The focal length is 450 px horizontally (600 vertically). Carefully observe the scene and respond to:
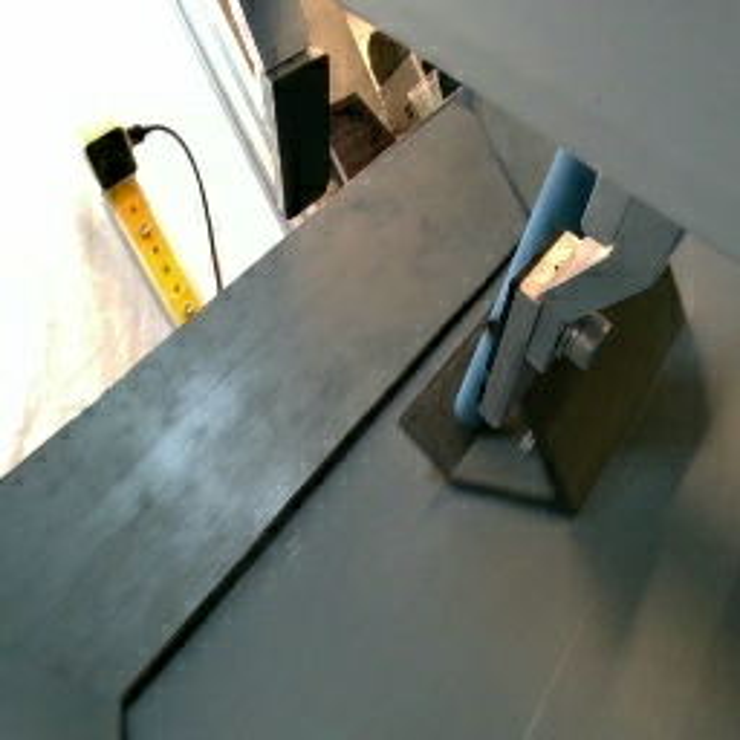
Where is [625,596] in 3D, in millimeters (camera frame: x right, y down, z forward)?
(90, 57, 153)

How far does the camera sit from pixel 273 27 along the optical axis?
0.14m

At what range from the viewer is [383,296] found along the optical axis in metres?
0.47

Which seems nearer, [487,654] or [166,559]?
[487,654]

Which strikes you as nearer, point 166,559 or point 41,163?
point 166,559

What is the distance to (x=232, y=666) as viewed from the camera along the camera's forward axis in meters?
0.27

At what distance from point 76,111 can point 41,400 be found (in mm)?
248

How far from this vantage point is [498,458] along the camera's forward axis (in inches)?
9.44

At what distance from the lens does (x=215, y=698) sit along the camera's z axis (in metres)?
0.26

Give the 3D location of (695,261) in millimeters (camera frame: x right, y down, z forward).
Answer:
(202, -51, 271)

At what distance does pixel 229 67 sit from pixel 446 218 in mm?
302

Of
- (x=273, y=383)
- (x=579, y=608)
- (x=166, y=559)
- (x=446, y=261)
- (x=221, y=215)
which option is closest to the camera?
(x=579, y=608)

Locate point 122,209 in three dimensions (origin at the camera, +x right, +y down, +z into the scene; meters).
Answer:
(-0.263, -0.135, 0.495)

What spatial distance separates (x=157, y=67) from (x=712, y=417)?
608 mm

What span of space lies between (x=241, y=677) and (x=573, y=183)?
0.25 m

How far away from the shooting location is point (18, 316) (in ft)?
1.53

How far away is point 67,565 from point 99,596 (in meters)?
0.04

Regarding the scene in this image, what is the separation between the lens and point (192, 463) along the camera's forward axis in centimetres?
38.5

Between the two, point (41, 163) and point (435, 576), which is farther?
point (41, 163)

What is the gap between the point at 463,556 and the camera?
215mm

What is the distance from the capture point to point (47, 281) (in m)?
0.48

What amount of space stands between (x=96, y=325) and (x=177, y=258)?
0.344 feet

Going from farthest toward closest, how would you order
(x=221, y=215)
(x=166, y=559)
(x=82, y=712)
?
(x=221, y=215) > (x=166, y=559) > (x=82, y=712)
